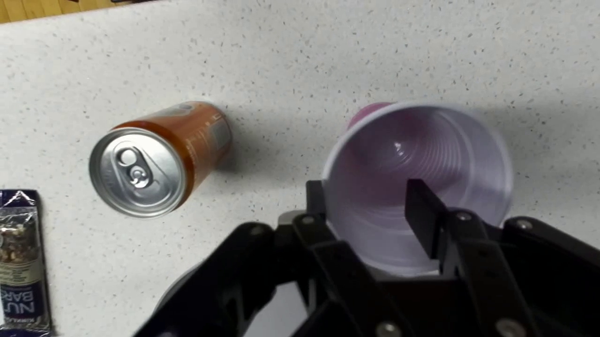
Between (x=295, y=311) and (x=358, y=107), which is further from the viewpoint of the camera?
(x=295, y=311)

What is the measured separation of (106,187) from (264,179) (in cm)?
13.0

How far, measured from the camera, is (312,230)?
12.1cm

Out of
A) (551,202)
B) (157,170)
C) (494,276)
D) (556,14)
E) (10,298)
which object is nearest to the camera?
(494,276)

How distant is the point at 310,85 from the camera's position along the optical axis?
27.4 centimetres

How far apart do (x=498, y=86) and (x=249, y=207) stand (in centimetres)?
22.7

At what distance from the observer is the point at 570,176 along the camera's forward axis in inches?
11.32

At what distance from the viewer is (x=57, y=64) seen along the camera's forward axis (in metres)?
0.27

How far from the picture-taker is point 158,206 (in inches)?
7.62

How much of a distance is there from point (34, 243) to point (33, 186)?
5.4 cm

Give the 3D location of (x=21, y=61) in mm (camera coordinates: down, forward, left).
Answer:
(-86, 274, 224)

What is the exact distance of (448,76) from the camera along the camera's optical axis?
26.9cm

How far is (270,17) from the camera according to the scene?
26.1cm

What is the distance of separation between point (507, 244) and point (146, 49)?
0.27m

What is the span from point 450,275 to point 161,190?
15.1 cm

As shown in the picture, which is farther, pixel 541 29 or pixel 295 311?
pixel 295 311

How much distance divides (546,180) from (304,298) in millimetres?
268

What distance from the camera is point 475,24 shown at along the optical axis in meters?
0.26

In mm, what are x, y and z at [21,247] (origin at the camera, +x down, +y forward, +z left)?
(71, 313, 255)

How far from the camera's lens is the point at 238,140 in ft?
0.95

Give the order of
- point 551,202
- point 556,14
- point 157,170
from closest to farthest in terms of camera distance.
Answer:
point 157,170
point 556,14
point 551,202

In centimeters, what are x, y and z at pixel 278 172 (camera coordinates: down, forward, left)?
(0.2, 29.5, 2.0)

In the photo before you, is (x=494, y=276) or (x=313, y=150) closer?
(x=494, y=276)
